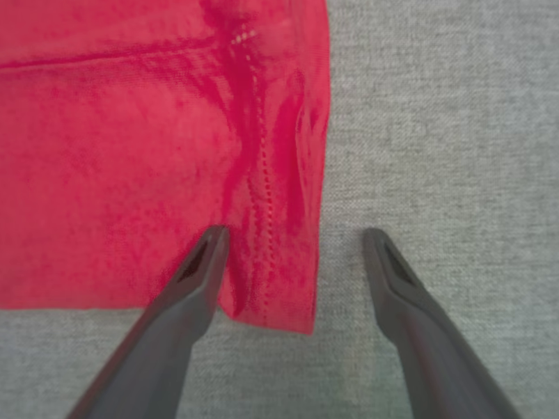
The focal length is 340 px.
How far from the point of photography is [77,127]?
10.1 centimetres

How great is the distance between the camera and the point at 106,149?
10.0 cm

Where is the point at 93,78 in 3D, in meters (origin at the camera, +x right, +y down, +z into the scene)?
(-0.055, -0.039, 0.099)

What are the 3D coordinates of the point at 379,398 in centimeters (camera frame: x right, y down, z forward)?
(2.9, 5.5, 9.9)

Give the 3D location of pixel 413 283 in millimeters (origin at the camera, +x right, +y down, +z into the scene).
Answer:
(32, 18, 82)

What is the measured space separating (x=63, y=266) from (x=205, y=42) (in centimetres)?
7.8

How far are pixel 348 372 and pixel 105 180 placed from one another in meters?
0.090

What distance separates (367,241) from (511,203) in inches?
1.67

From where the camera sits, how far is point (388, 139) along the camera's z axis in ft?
0.318

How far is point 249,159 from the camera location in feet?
0.312

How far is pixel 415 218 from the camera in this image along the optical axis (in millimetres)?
97

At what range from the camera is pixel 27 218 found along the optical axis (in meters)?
0.102

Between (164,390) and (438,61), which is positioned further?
(438,61)

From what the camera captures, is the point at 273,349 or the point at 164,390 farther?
the point at 273,349

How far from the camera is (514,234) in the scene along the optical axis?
0.312 feet

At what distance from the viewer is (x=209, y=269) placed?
8.6cm

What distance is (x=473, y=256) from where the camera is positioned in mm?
96

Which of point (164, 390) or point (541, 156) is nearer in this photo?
point (164, 390)

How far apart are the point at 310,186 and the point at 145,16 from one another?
2.69 inches

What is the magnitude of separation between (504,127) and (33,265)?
0.144m
